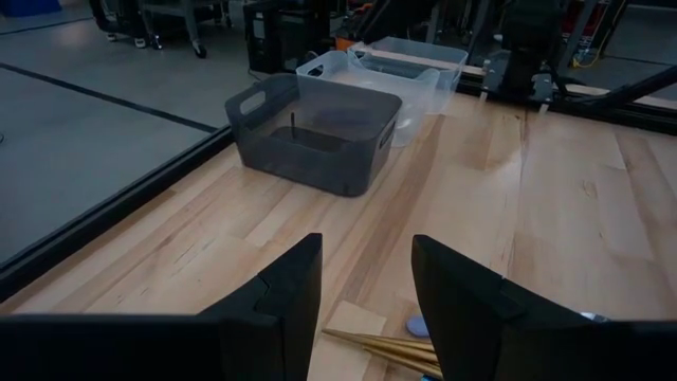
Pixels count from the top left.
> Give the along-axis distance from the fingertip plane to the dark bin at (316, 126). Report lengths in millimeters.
roughly 429 millimeters
